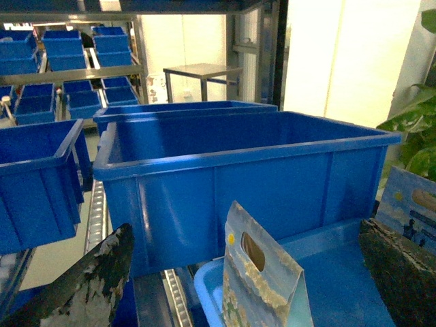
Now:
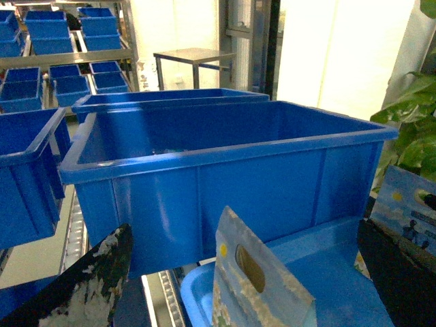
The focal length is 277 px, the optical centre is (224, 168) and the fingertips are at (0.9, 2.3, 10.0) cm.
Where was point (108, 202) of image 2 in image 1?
[134, 199]
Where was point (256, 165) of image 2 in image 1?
[267, 167]
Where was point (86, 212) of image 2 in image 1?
[114, 208]
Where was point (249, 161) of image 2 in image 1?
[261, 163]
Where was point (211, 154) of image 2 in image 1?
[226, 156]
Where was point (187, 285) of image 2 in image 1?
[200, 278]
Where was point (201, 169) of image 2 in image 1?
[217, 169]
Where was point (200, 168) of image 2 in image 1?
[216, 169]
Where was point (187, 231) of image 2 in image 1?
[203, 229]
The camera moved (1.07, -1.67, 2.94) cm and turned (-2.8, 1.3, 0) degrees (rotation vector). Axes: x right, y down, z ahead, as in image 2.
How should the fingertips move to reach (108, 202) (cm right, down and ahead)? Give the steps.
Match in image 1: (134, 199)
Lens distortion: small
Corrected for the turn = (134, 199) rotated by (2.8, -1.3, 0) degrees = (127, 186)
Shift in x = 127 - 108 = 19 px
Pixels from centre = 127 - 224 = -97 px
Depth = (focal length * move right - pixels from centre * move ahead) / shift = (277 * 1.07 - (-97) * 2.94) / 19 = (296.39 - (-285.18)) / 19 = 581.57 / 19 = 30.6 cm
Right of the camera: about -13.0 cm
Down from the camera: about 3.9 cm
Offset = (right, down, depth) - fingertips = (-13.0, 3.9, 30.6) - (0.9, 2.3, 10.0) = (-13.9, 1.6, 20.6) cm
Would closing now pinch that exact spot? no
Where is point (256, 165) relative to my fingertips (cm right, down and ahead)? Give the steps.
Match in image 1: (267, 167)
Lens distortion: small
Corrected for the turn = (267, 167) rotated by (2.8, -1.3, 0) degrees = (261, 153)
Shift in y = 153 - 165 = -12 px
Pixels from centre = 153 - 168 = -15 px
Depth = (focal length * move down - pixels from centre * move ahead) / shift = (277 * (-1.67) - (-15) * 2.94) / (-12) = (-462.59 - (-44.1)) / (-12) = -418.49 / (-12) = 34.9 cm
Right of the camera = (x - centre x) * depth / focal length = (256 - 224) * 34.9 / 277 = 4.0 cm
Down from the camera = (y - centre y) * depth / focal length = (165 - 168) * 34.9 / 277 = -0.4 cm
Offset = (right, down, depth) - fingertips = (4.0, -0.4, 34.9) - (0.9, 2.3, 10.0) = (3.1, -2.7, 24.9) cm
Would closing now pinch that exact spot? no
